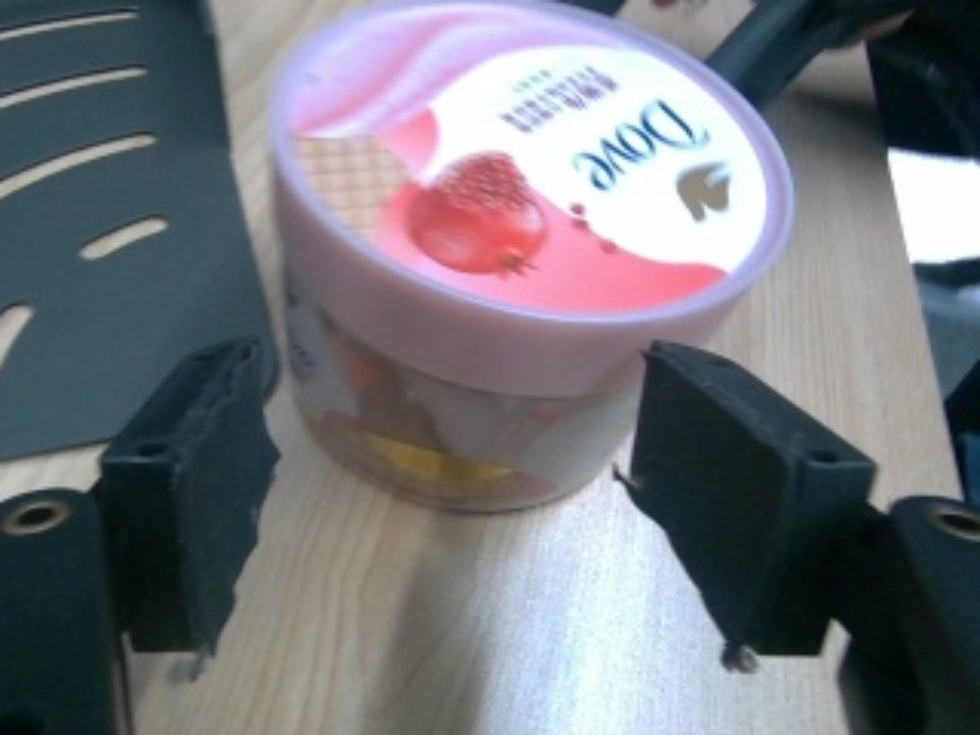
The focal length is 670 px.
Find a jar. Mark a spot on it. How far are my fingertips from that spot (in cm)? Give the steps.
Where the fingertips would meet: pixel (448, 412), depth ≈ 11.4 cm
Jar: pixel (534, 188), depth ≈ 11.3 cm
Forward = object depth - fingertip depth = 11.3 - 11.4 = -0.1 cm
Right of the fingertips ≈ 1.5 cm
Down from the fingertips ≈ -3.8 cm
Total distance = √(forward² + right² + down²) = √((-0.1)² + 1.5² + (-3.8)²) = 4.1 cm
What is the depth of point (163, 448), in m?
0.07
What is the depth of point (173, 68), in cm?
24.1
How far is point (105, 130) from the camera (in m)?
0.22
